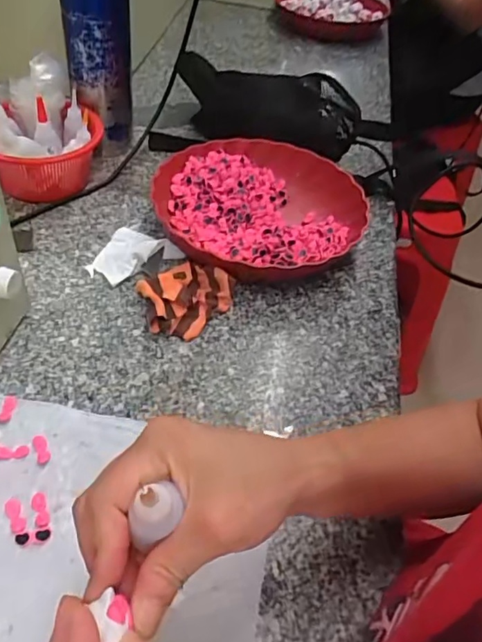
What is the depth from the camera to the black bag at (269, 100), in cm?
74.2
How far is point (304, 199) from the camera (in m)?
0.599
